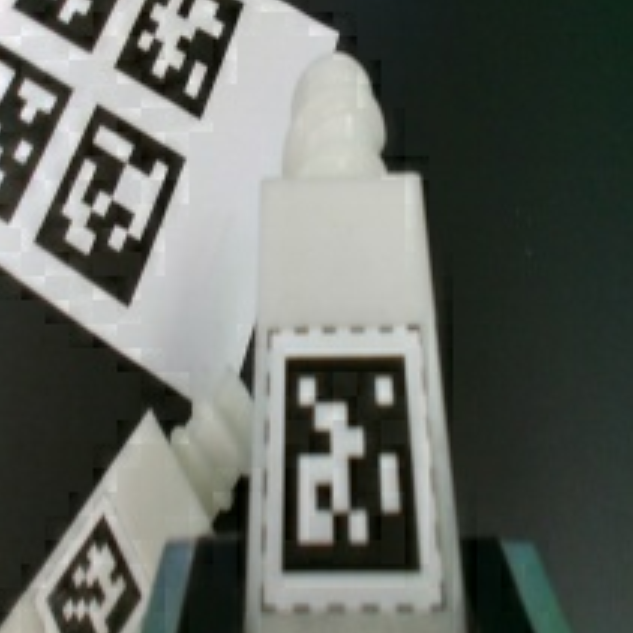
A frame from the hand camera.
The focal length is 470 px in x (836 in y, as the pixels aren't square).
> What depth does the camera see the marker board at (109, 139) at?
The camera is separated from the marker board at (109, 139) by 8.6 inches.
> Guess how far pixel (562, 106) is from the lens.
Measured from the camera, pixel (562, 106) is 9.3 inches away.
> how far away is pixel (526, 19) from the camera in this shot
The scene depth at pixel (526, 19) is 9.9 inches.
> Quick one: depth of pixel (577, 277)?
The distance between the lens and pixel (577, 277) is 8.2 inches.
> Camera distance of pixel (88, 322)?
Relative to the camera, pixel (88, 322) sits at a depth of 7.6 inches.
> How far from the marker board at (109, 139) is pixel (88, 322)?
The direct distance between pixel (88, 322) and the marker board at (109, 139) works out to 2.1 inches.
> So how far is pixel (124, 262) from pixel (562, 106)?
Pixel (124, 262) and pixel (562, 106) sit about 8.3 inches from each other.
